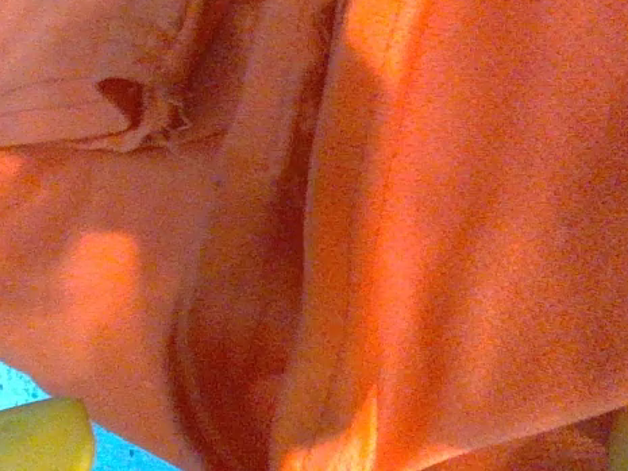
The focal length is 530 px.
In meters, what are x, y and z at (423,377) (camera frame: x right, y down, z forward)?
(0.020, 0.026, 0.097)

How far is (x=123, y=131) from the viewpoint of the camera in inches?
5.39

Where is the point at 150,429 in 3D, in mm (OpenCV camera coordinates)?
(-41, 49, 134)

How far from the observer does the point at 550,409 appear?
0.276ft

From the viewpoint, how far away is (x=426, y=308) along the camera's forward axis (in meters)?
0.098

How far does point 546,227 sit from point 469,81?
31 mm

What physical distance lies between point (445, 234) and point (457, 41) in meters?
0.036

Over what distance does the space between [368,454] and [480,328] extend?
3.2cm

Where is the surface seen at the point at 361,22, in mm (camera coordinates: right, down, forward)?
(9, -38, 94)

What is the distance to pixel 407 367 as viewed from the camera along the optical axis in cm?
9.8

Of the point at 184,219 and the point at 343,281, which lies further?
the point at 184,219

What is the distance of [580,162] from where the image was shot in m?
0.088

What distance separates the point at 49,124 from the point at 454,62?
0.109 meters

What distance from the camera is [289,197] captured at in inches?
4.28

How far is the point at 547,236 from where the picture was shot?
8.9 centimetres

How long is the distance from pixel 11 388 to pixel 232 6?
0.186m

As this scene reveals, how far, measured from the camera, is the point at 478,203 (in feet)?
0.313

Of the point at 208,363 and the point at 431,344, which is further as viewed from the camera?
the point at 208,363

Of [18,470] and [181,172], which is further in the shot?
[181,172]

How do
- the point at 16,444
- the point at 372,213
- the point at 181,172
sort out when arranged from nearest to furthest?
the point at 16,444 < the point at 372,213 < the point at 181,172

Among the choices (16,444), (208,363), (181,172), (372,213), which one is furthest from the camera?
(181,172)

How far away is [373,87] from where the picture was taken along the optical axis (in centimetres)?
9.5
